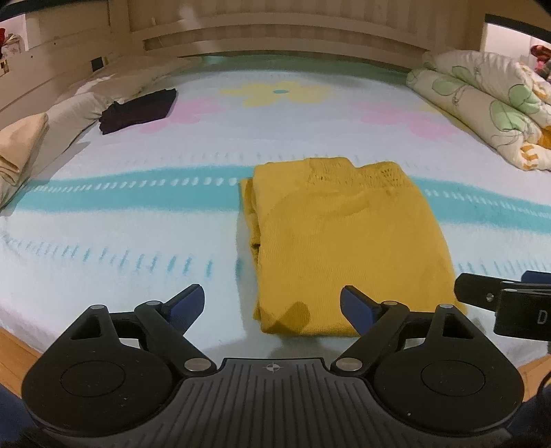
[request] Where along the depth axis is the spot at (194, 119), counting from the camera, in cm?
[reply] 51.9 centimetres
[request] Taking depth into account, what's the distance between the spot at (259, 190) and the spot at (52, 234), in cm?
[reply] 29.7 centimetres
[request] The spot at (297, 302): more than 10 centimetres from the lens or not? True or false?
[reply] True
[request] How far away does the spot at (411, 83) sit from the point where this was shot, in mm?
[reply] 785 millimetres
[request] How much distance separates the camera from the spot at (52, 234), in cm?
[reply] 25.9 centimetres
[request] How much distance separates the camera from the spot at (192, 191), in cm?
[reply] 32.3 centimetres
